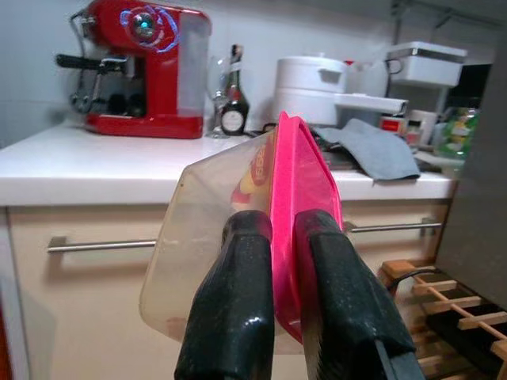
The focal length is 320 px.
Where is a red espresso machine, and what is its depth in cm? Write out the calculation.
Position in the image: (155, 43)
Endpoints: (56, 62), (205, 74)
Size in the image = √((205 - 56)² + (74 - 62)²) = 149 px
Actual size ≈ 31.0 cm
Distance = focal length · actual size / size in the image = 320 · 31.0 / 149 = 66.6 cm
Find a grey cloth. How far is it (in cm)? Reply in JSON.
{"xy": [384, 156], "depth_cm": 58.4}
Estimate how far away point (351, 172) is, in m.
0.554
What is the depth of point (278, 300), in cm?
8.7
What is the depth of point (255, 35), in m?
0.897
